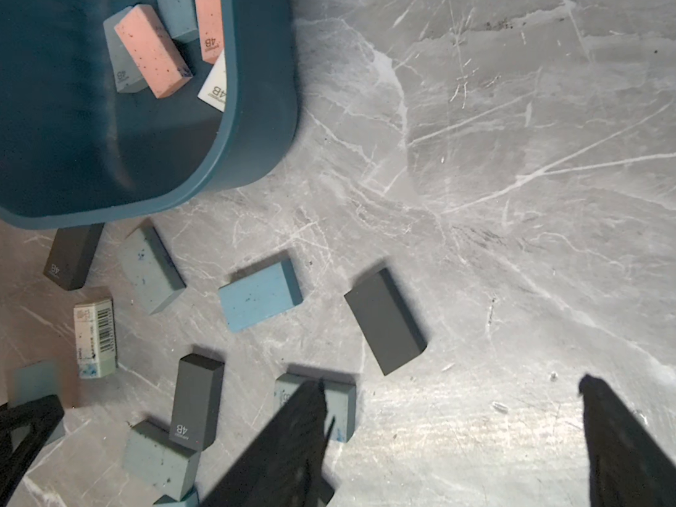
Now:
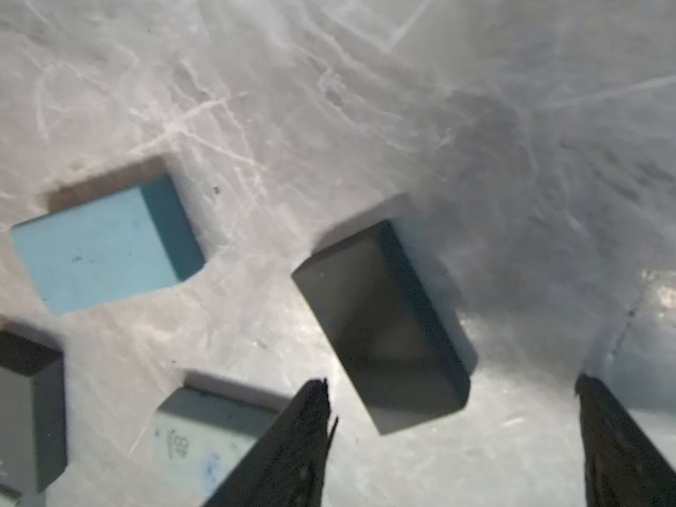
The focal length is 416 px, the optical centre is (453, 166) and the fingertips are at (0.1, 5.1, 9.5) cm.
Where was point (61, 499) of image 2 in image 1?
[207, 466]
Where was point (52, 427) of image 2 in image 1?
[213, 409]
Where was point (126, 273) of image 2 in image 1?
[269, 304]
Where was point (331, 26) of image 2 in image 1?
[361, 188]
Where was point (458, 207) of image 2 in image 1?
[414, 258]
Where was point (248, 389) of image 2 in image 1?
[319, 370]
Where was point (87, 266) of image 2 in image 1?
[252, 303]
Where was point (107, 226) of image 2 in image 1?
[262, 282]
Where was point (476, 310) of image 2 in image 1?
[426, 308]
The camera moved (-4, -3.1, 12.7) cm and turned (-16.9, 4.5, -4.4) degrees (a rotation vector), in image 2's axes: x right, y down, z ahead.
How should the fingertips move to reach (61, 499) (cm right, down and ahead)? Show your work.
Match in image 1: (207, 466)
Lens distortion: small
Corrected for the turn = (207, 466) rotated by (16.9, -4.5, 4.4) degrees = (184, 300)
Shift in y = 300 − 499 = -199 px
Pixels from centre = 300 − 166 = 134 px
Depth = (focal length × move down − pixels from centre × move ahead) ÷ shift = (416 × (-3.1) − 134 × 12.7) ÷ (-199) = (-1289.6 − 1701.8) ÷ (-199) = -2991.4 ÷ (-199) = 15.0 cm
Right of the camera ≈ -14.2 cm
Down from the camera ≈ 11.2 cm
Offset = (right, down, depth) − fingertips = (-14.2, 11.2, 15.0) − (0.1, 5.1, 9.5) = (-14.3, 6.1, 5.5) cm
Between the fingers? no
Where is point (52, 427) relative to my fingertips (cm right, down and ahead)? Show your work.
Match in image 1: (213, 409)
Lens distortion: small
Corrected for the turn = (213, 409) rotated by (16.9, -4.5, 4.4) degrees = (185, 254)
Shift in y = 254 − 427 = -173 px
Pixels from centre = 254 − 166 = 88 px
Depth = (focal length × move down − pixels from centre × move ahead) ÷ shift = (416 × (-3.1) − 88 × 12.7) ÷ (-173) = (-1289.6 − 1117.6) ÷ (-173) = -2407.2 ÷ (-173) = 13.9 cm
Right of the camera ≈ -13.4 cm
Down from the camera ≈ 8.2 cm
Offset = (right, down, depth) − fingertips = (-13.4, 8.2, 13.9) − (0.1, 5.1, 9.5) = (-13.5, 3.1, 4.4) cm
Between the fingers? no
